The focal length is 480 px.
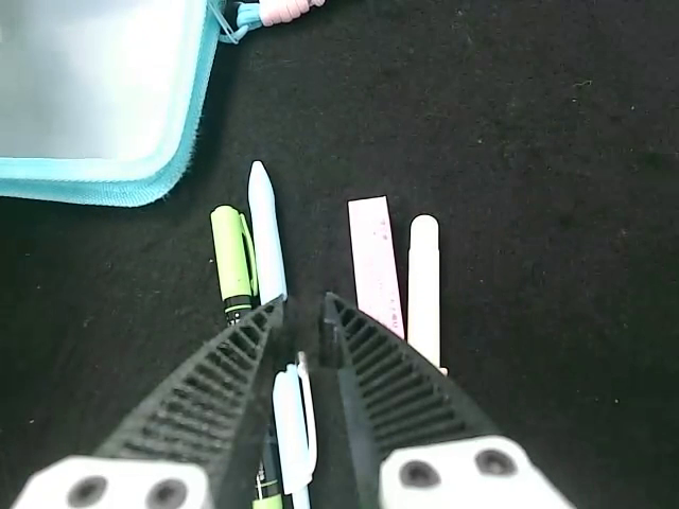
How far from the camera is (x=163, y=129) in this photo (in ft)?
0.676

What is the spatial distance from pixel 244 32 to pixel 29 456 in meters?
0.216

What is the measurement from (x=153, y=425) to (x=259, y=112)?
174 millimetres

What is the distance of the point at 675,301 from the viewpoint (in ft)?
0.609

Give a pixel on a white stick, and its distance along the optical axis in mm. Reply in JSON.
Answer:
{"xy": [423, 287], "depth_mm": 195}

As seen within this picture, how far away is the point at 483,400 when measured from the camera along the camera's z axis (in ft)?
0.599

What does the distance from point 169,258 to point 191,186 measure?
0.036m

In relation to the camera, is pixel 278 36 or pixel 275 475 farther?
pixel 278 36

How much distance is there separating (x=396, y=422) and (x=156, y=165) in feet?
0.507

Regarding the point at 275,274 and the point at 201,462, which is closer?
the point at 201,462

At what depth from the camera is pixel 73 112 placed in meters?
0.246

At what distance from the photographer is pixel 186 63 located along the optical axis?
21.8 cm

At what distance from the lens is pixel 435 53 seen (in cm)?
23.3

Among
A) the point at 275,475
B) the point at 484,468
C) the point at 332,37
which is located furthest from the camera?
the point at 332,37

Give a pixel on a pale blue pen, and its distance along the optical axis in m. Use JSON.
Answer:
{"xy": [267, 227], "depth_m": 0.204}

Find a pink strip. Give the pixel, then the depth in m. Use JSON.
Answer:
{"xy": [373, 266], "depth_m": 0.195}

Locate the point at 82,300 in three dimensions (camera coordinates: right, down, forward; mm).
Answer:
(-111, 23, 214)

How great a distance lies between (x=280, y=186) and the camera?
220 mm

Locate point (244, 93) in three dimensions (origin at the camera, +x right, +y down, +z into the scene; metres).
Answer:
(-0.044, -0.076, 0.239)

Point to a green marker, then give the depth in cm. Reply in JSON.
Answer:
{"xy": [234, 266], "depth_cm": 19.8}

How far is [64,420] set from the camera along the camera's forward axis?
19.8 centimetres
